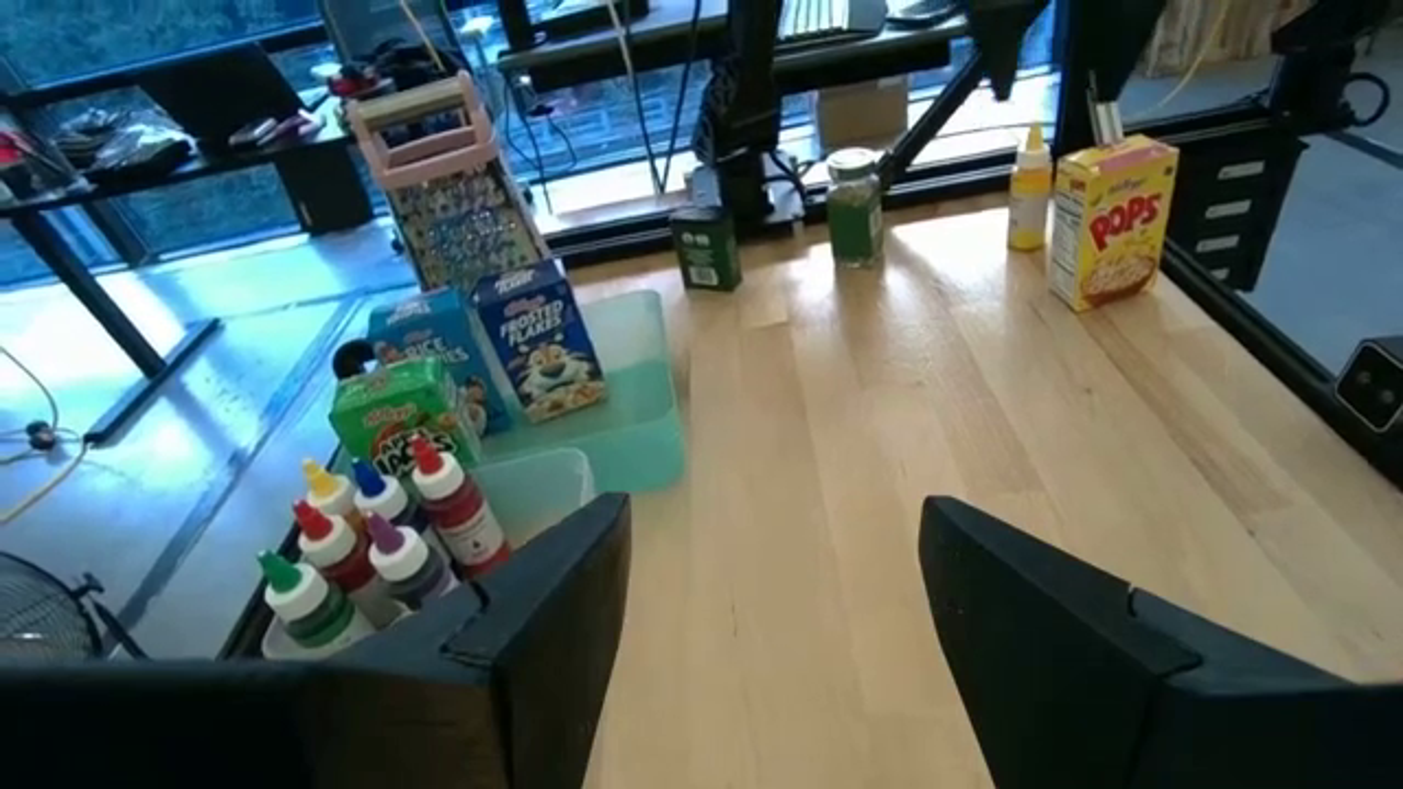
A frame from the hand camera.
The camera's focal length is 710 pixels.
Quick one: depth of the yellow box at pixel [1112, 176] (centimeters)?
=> 52.5cm
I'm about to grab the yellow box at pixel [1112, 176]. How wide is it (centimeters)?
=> 8.5cm
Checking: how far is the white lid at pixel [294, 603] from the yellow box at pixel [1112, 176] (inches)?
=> 24.0in
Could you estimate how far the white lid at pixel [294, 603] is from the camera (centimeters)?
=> 37.8cm
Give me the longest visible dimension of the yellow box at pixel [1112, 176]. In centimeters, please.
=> 12.9cm
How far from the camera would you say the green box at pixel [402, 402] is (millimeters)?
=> 466mm
